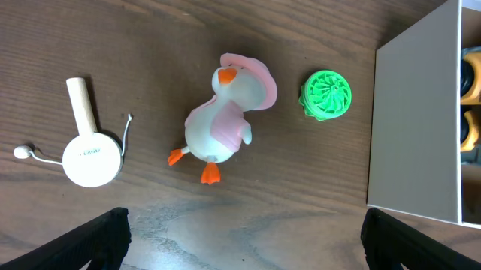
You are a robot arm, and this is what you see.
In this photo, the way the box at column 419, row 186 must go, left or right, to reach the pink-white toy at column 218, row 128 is left.
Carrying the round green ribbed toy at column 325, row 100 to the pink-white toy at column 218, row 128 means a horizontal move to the left in the frame.
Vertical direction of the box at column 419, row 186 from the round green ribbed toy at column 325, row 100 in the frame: down
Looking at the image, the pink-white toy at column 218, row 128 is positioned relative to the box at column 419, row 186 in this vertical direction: up.
